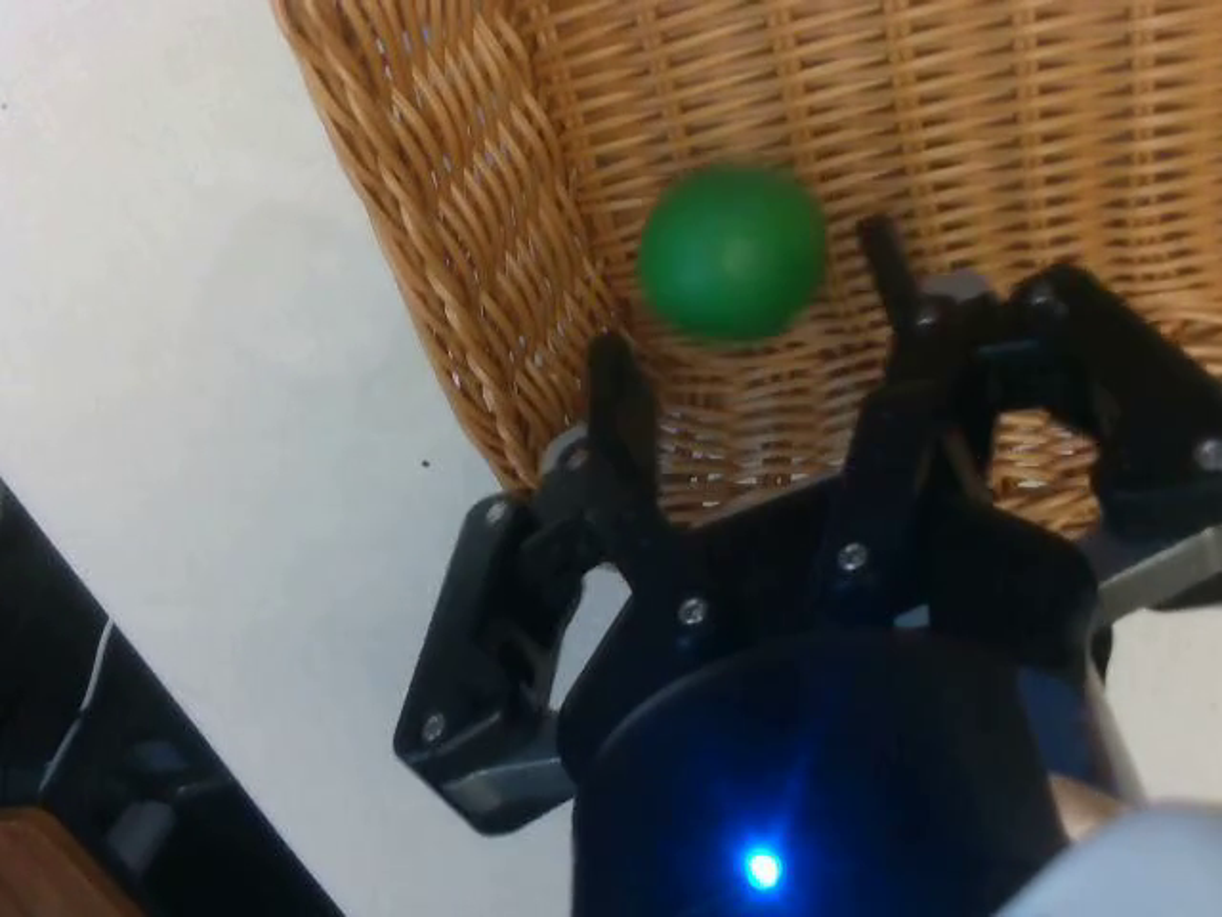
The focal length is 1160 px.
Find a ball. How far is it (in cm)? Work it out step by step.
Position in the image: (732, 256)
Edges: (638, 254), (823, 254)
Apparent size = 823 - 638 = 185 px
True size: about 4.1 cm
Depth = focal length * true size / apparent size = 1160 * 4.1 / 185 = 25.7 cm
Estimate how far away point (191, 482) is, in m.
0.410
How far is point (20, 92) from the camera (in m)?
0.331
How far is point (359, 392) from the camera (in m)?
0.371
